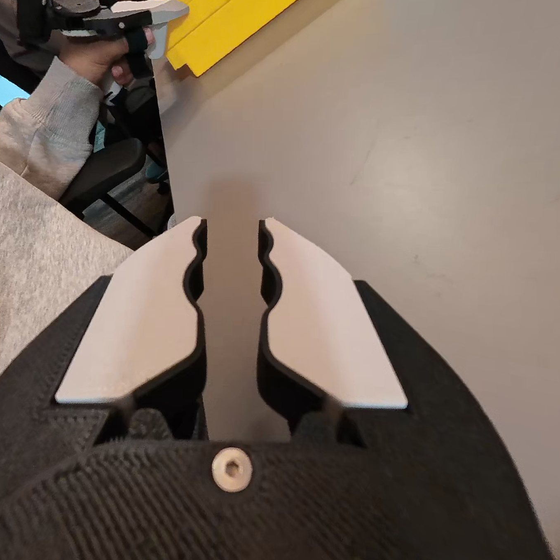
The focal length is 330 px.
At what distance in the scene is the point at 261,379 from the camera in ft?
0.263

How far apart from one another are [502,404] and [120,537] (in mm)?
135

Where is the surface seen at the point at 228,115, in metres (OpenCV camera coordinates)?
(-0.055, -0.175, 0.330)

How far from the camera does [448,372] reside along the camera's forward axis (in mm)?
79

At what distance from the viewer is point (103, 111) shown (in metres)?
0.949

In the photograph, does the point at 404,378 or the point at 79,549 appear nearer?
the point at 79,549

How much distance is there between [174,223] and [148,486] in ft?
0.849

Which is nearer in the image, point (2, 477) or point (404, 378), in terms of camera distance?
point (2, 477)

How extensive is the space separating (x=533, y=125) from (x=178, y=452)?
0.733ft

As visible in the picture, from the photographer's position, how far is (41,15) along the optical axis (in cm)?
27.6

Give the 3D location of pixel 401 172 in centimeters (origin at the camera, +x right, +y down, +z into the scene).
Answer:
(7.1, -6.5, 20.3)

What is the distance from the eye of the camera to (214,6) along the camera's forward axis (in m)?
0.359

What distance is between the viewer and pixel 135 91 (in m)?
0.956

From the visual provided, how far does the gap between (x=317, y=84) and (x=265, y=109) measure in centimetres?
5.2

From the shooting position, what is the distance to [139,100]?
0.956 metres

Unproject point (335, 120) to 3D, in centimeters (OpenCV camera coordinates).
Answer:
(4.2, -12.5, 25.3)

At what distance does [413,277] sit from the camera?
0.563 ft

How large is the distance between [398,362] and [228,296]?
0.478ft

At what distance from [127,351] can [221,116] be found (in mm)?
330

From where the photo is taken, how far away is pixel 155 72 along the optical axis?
518 millimetres
